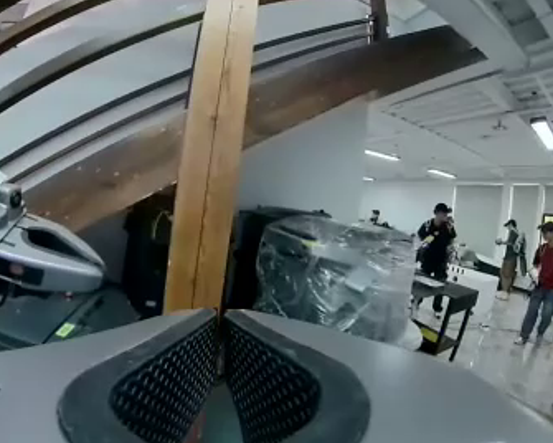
[request] Tell me whether pixel (x=20, y=252) is closer to the camera than pixel (x=132, y=318).
A. No
B. Yes
[reply] B. Yes
[request] What depth would a depth sensor at the camera report for pixel (x=12, y=308)?
A. 51.1 centimetres
B. 31.3 centimetres
[reply] A. 51.1 centimetres
[request] I need the depth offset of pixel (x=354, y=37) relative to pixel (x=372, y=314), please.
A. 142.5 centimetres
B. 65.5 centimetres
C. 30.1 centimetres
[reply] A. 142.5 centimetres
[request] Judge whether pixel (x=147, y=5) lies more than 70 centimetres away from the camera.
A. No
B. Yes
[reply] B. Yes
[request] Please tell me the depth of pixel (x=345, y=190) as seen from the camera.
A. 167.9 centimetres
B. 258.5 centimetres
[reply] B. 258.5 centimetres
[request] how far pixel (x=147, y=5) from pixel (x=345, y=190)
A. 1153.4 centimetres
B. 552.3 centimetres
C. 264.4 centimetres
[reply] C. 264.4 centimetres
[request] Distance from pixel (x=354, y=37) to pixel (x=132, y=318)?
A. 335.4 centimetres
B. 686.3 centimetres
C. 2873.6 centimetres
D. 1404.3 centimetres
[reply] A. 335.4 centimetres
